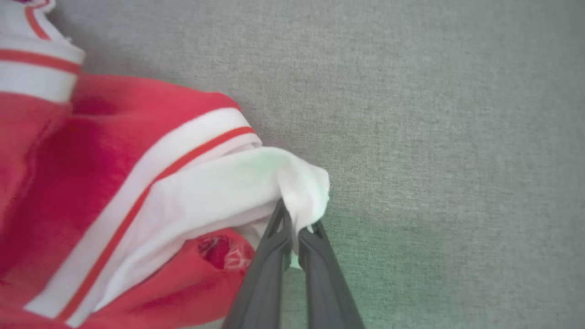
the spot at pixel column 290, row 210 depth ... 3.2 in
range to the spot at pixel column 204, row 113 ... 3.6 in
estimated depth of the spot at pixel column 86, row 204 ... 3.4 in
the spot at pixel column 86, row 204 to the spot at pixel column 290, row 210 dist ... 3.1 in
